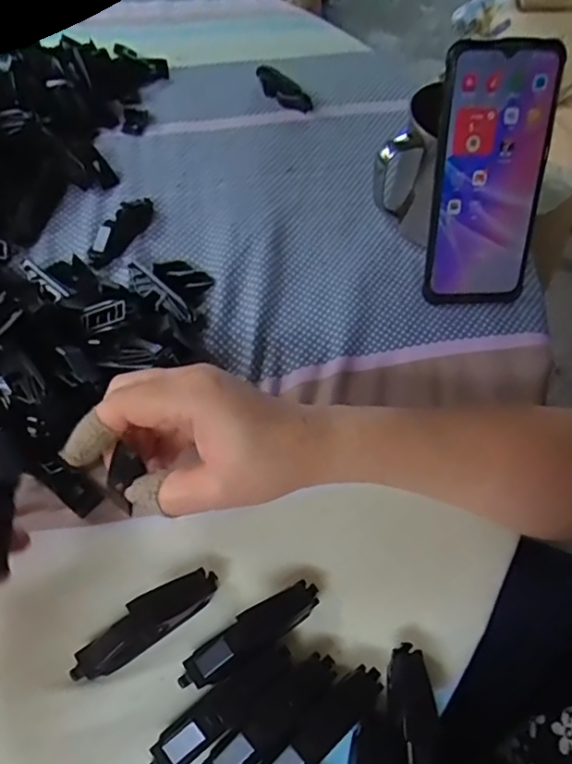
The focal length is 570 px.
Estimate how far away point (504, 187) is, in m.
0.386
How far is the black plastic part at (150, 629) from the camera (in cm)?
28.9
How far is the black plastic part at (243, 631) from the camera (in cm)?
29.0
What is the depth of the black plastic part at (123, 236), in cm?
44.1
